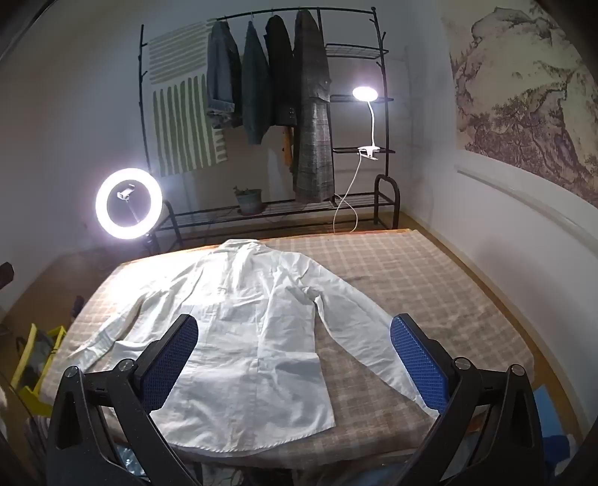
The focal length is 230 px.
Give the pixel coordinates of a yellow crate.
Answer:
(34, 359)

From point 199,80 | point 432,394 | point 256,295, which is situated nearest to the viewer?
point 432,394

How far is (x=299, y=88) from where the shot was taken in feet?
2.722

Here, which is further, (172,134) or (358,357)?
(172,134)

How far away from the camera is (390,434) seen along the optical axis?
0.220 m

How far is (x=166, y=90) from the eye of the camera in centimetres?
90.1

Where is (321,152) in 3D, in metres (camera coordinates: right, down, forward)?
(0.124, -0.448, 1.004)

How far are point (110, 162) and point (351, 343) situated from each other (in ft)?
6.147

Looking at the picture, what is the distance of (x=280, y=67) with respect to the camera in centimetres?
79.1

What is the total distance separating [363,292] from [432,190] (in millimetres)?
1199

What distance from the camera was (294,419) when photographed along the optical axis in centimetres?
26.3

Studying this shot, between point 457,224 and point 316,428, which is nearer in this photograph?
point 316,428

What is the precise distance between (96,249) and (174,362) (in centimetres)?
232.4

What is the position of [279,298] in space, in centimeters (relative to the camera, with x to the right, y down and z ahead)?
(-3.2, 10.4, 47.8)

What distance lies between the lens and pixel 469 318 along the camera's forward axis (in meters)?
0.375

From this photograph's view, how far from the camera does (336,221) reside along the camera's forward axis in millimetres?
1620

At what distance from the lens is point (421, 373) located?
7.3 centimetres

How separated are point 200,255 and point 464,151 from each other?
1.323 m
